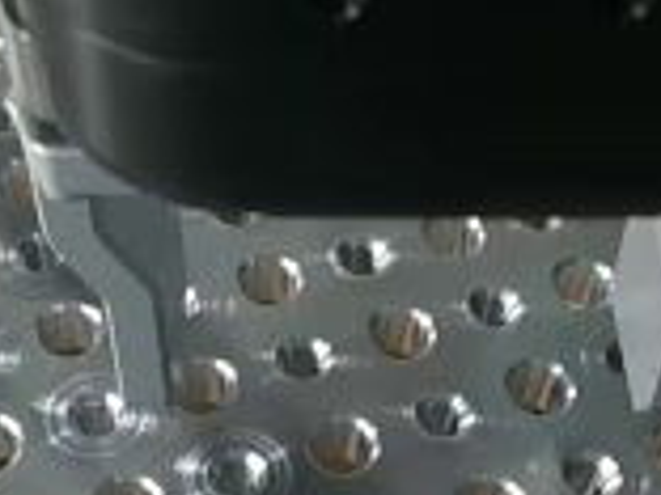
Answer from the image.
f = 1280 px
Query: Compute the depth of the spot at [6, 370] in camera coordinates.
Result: About 16.6 cm from the camera.
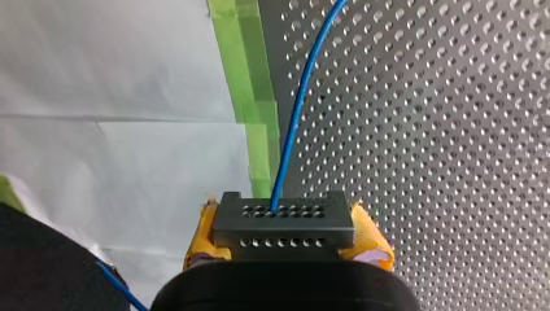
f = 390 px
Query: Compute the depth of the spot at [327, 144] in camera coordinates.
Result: About 46.2 cm from the camera.
